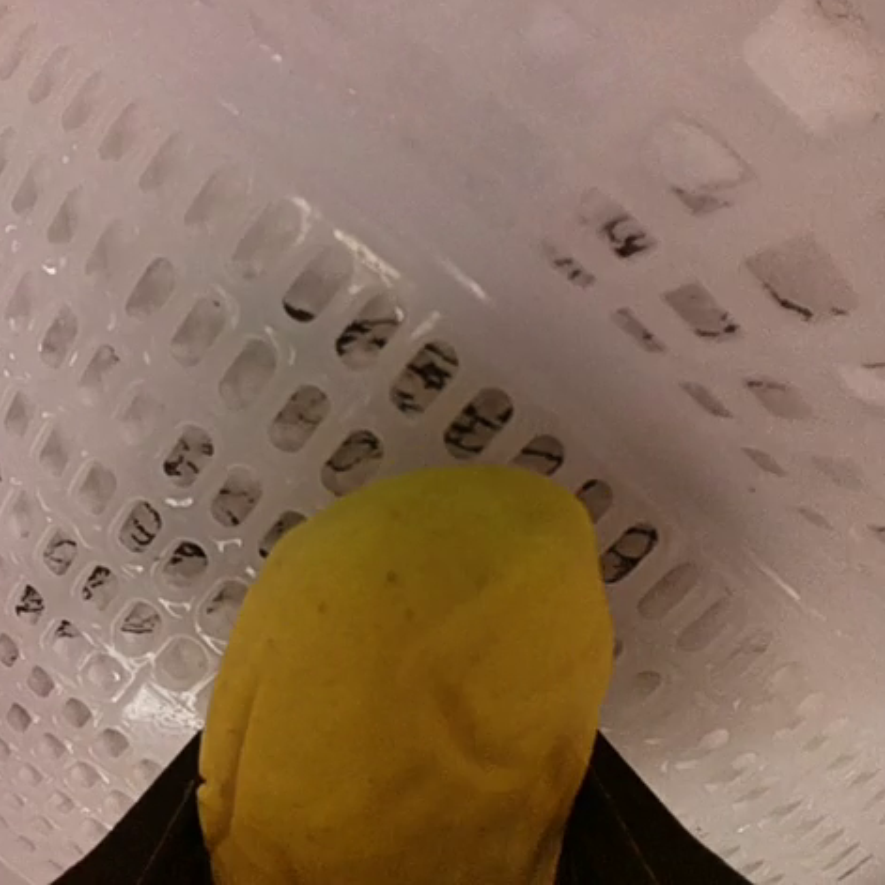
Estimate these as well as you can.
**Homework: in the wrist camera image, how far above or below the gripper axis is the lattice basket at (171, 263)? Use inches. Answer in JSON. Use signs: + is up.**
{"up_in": 2.7}

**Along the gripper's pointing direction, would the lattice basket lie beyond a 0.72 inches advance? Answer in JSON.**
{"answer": true}

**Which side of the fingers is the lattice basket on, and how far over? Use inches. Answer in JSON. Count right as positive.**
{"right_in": -1.3}

